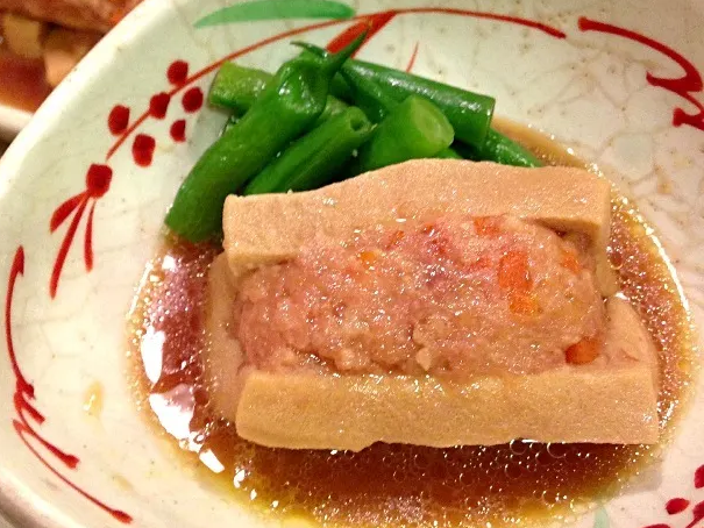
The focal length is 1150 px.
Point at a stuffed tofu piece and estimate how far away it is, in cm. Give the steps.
Location: (429, 314)
Endpoints: (210, 307), (642, 325)
Span in the image = √((642 − 210)² + (325 − 307)²) = 432 px
True span ≈ 6.2 cm
Depth = focal length × true span / span in the image = 1150 × 6.2 / 432 = 16.5 cm
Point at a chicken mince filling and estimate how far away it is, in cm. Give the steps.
Location: (427, 300)
Endpoints: (235, 314), (598, 293)
Span in the image = √((598 − 235)² + (314 − 293)²) = 364 px
True span ≈ 5.2 cm
Depth = focal length × true span / span in the image = 1150 × 5.2 / 364 = 16.4 cm
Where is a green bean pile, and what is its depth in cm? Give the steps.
Location: (327, 132)
Endpoints: (198, 159), (491, 104)
Span in the image = √((491 − 198)² + (159 − 104)²) = 298 px
True span ≈ 4.9 cm
Depth = focal length × true span / span in the image = 1150 × 4.9 / 298 = 18.9 cm
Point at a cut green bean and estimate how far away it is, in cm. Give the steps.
Location: (254, 142)
Endpoints: (175, 233), (361, 37)
Span in the image = √((361 − 175)² + (233 − 37)²) = 270 px
True span ≈ 4.4 cm
Depth = focal length × true span / span in the image = 1150 × 4.4 / 270 = 18.7 cm
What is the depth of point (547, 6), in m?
0.199
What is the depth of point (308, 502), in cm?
17.3
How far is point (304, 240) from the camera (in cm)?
17.0
